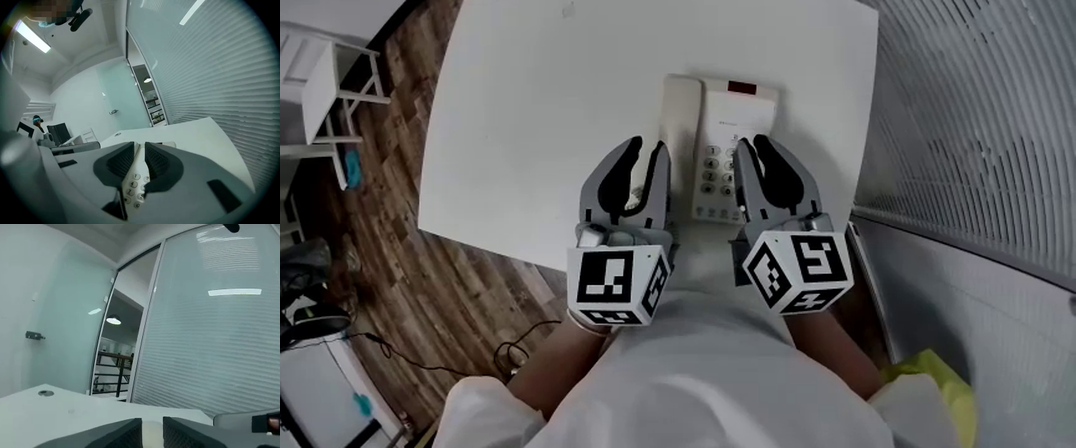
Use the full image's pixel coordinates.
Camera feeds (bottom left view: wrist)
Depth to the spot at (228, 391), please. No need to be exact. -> It's 35 cm away.
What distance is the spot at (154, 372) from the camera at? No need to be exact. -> That's 67 cm.
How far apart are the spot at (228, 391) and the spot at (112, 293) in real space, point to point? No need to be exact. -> I'd say 220 cm.
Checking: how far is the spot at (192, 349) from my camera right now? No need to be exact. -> It's roughly 54 cm from the lens.
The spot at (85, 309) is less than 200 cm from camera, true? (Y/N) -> Y
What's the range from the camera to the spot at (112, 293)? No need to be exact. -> Its depth is about 206 cm.
